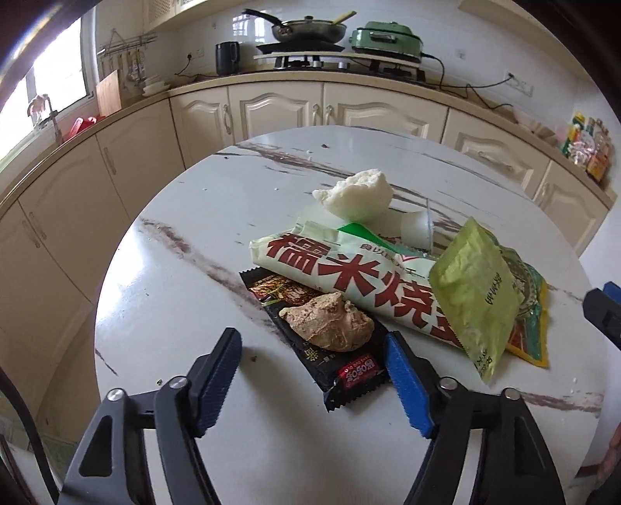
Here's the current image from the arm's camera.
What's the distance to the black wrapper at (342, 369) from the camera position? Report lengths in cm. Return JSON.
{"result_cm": 9.8}

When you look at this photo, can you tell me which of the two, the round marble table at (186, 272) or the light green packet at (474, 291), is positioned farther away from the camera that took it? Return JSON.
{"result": "round marble table"}

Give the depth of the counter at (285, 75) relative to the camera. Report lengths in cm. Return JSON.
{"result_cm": 62.6}

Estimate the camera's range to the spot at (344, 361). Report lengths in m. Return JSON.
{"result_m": 0.101}

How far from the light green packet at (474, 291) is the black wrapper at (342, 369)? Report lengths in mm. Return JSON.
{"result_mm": 74}

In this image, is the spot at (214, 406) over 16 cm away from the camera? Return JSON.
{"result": false}

